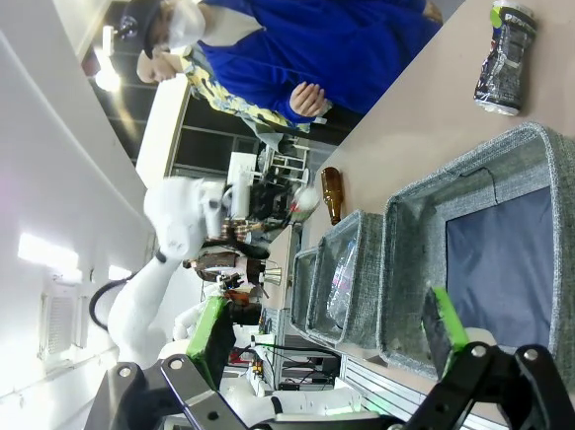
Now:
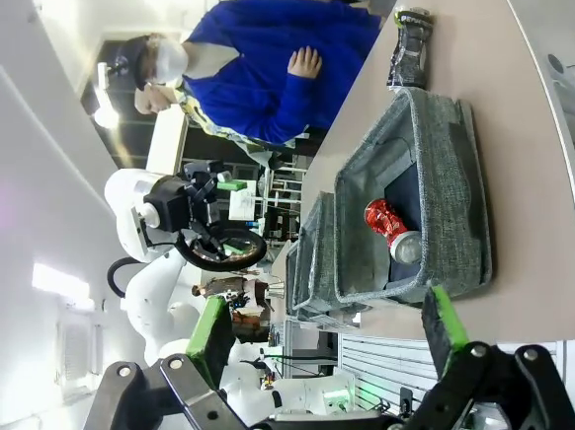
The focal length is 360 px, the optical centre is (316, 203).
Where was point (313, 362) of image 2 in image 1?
[306, 353]
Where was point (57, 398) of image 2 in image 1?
[39, 374]
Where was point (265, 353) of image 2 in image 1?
[256, 341]
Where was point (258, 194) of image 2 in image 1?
[257, 169]
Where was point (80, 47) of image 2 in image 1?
[85, 7]
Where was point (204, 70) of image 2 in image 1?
[221, 38]
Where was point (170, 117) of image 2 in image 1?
[173, 87]
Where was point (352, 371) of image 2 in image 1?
[356, 387]
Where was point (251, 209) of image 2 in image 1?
[249, 184]
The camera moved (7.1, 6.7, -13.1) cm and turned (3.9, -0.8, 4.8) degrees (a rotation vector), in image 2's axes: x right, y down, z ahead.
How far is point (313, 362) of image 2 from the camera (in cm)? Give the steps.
Same point in image 1: (306, 353)
Lens distortion: too large to triangulate
Depth by eye ≈ 237.4 cm
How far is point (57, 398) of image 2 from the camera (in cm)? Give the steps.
Same point in image 1: (39, 374)
Lens distortion: too large to triangulate
Depth by eye ≈ 196.6 cm
